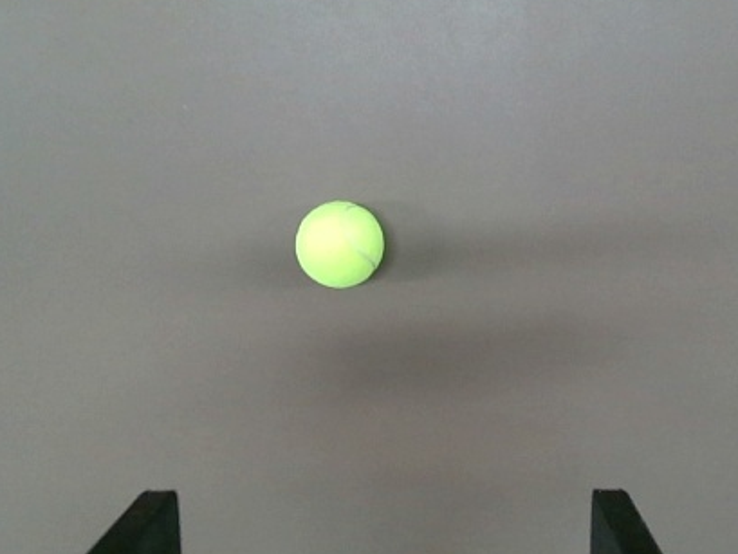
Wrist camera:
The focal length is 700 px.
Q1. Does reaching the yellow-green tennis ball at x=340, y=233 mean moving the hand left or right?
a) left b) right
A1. a

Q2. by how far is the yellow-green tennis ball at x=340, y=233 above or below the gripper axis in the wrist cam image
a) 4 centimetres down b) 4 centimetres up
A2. b

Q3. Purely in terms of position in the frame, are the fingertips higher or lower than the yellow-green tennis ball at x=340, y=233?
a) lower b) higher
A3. a

